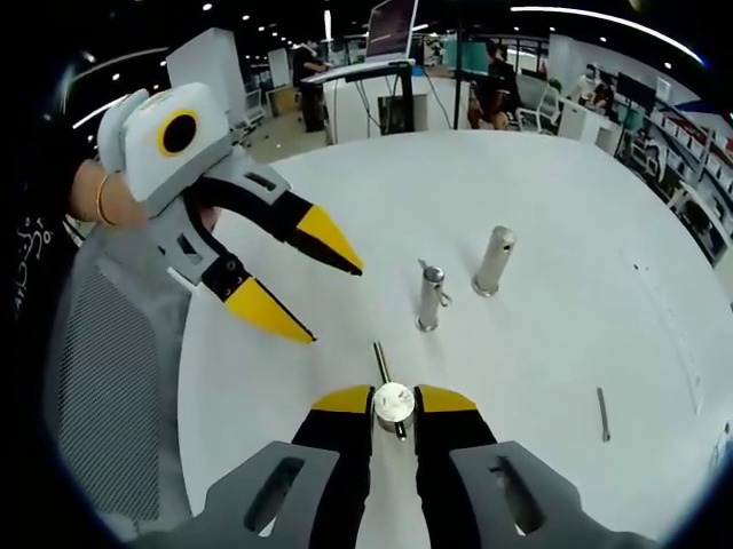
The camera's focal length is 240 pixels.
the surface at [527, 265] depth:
223 mm
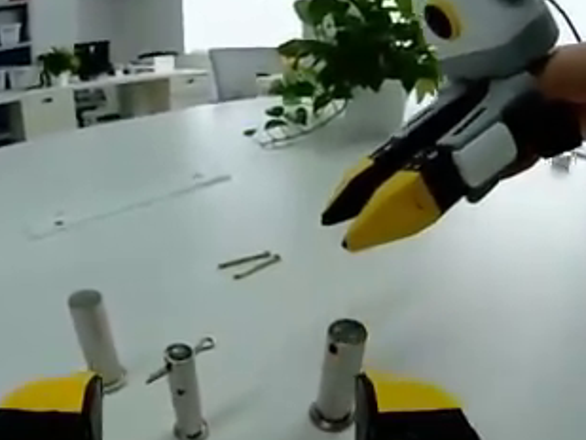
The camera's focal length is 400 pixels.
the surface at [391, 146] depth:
233 mm
